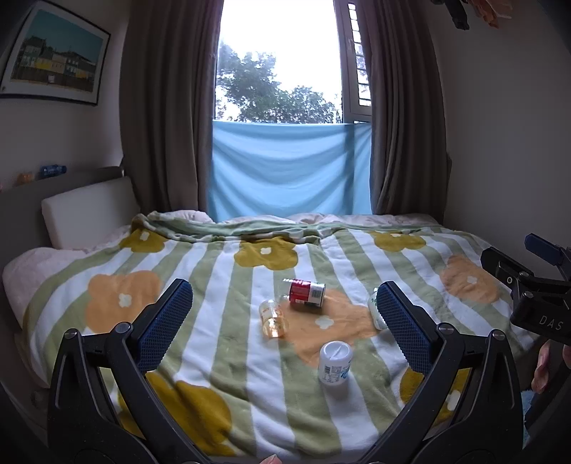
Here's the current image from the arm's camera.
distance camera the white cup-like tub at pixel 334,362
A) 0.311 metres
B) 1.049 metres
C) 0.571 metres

A

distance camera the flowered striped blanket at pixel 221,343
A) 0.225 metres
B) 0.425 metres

B

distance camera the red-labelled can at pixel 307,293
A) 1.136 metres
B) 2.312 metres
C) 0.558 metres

C

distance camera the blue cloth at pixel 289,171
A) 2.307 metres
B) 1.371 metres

B

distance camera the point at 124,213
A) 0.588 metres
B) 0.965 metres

B

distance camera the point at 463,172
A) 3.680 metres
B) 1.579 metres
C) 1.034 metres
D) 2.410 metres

C

